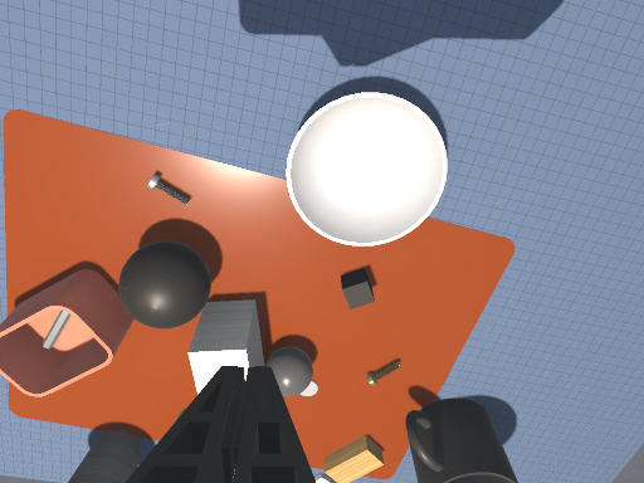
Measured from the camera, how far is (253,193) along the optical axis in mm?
360

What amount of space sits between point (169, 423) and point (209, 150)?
11.42 inches

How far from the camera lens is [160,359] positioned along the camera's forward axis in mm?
434

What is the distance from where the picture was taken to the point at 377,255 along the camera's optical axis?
15.27 inches

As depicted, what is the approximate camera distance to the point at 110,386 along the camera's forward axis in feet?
1.472

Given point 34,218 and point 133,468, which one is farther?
point 133,468

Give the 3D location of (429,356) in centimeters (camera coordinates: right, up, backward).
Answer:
(10.1, -10.8, -43.9)

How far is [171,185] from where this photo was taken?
14.02 inches

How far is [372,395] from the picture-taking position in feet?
1.511

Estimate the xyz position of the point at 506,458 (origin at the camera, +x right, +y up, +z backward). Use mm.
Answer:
(166, -195, -422)

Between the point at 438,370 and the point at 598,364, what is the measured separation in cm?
15.3

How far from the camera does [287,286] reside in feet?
1.312

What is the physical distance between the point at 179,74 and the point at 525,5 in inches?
9.18

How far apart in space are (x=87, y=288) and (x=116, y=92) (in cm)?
15.4

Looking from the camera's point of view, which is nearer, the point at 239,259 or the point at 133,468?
the point at 239,259

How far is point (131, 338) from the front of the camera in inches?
16.64

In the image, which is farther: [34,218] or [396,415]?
[396,415]
